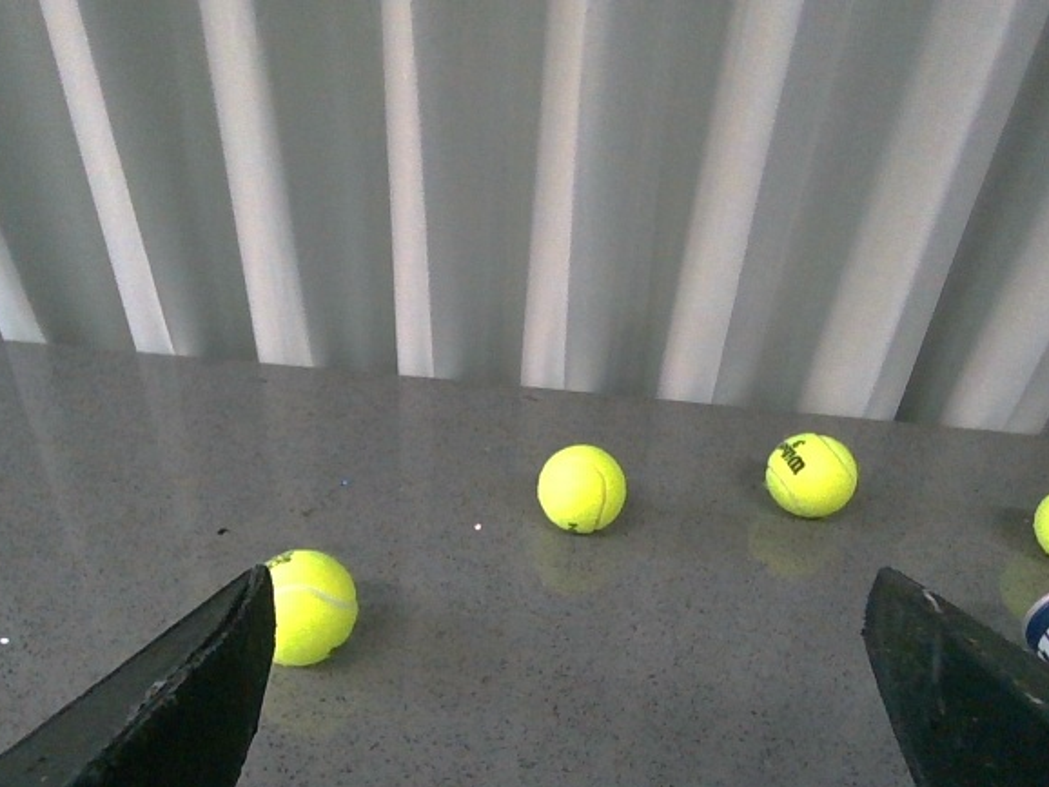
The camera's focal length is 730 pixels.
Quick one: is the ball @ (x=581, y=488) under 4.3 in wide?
Yes.

